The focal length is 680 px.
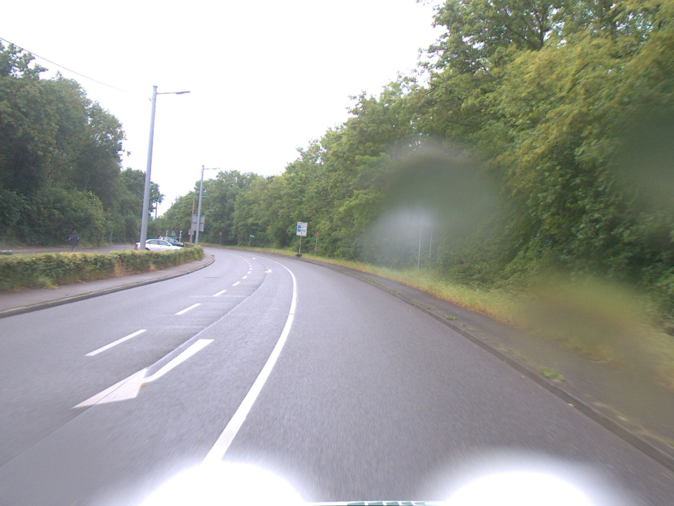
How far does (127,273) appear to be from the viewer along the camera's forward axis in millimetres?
28786

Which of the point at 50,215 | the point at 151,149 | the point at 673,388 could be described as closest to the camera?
the point at 673,388

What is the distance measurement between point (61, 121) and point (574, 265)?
58.5m

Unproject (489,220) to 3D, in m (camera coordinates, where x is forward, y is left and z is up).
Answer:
(24.65, -5.57, 1.12)

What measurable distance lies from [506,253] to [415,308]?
5.32 m

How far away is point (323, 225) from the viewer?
74734 mm

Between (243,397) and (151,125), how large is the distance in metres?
30.3

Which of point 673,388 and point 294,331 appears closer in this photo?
point 673,388

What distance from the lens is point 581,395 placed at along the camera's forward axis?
6.88m

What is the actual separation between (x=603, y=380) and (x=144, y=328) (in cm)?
854

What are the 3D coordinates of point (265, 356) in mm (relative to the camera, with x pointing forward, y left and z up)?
(9864, 1029, -1424)

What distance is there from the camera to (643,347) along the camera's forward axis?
8.39m

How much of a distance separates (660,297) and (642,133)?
8.93 ft

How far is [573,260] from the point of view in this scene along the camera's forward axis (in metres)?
16.0

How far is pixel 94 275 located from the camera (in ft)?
79.9

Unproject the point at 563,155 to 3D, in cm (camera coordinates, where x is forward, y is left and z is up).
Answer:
(1434, -485, 198)

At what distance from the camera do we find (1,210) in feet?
202

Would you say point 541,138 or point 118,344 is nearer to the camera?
point 118,344

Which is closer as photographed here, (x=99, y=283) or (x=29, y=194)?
(x=99, y=283)

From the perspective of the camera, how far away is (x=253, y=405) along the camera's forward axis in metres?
6.79

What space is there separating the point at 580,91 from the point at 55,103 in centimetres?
6006

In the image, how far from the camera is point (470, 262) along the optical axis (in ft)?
85.6

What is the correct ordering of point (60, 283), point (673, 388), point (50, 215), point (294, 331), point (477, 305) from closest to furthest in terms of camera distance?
point (673, 388), point (294, 331), point (477, 305), point (60, 283), point (50, 215)
